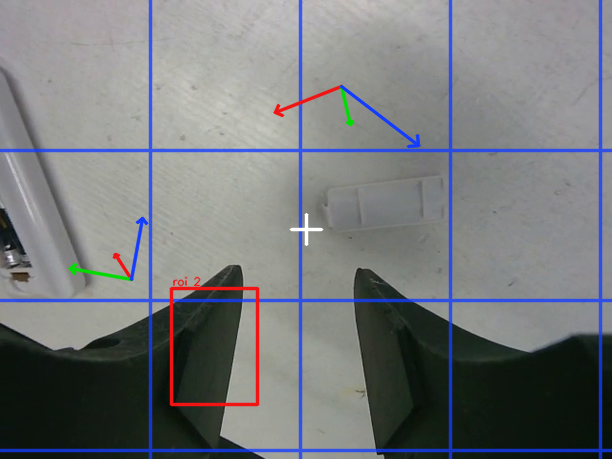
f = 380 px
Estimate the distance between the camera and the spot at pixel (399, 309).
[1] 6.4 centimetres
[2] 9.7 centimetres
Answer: 2
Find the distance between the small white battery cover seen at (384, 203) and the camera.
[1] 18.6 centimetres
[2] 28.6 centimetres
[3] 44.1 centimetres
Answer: 1
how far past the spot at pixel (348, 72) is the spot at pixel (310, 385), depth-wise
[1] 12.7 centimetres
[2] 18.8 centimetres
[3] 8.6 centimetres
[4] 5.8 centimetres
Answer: 3
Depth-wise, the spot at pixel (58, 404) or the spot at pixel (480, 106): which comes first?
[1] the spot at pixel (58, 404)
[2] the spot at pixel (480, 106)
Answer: 1
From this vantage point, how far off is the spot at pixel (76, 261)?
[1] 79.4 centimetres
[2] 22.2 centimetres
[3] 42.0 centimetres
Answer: 2
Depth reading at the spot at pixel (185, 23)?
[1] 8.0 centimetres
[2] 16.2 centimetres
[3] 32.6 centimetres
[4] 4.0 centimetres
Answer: 2
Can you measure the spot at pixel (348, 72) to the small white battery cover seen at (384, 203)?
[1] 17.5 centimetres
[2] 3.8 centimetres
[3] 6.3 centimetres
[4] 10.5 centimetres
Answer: 3
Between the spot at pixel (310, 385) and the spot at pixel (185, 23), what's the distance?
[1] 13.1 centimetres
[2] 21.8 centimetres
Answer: 2
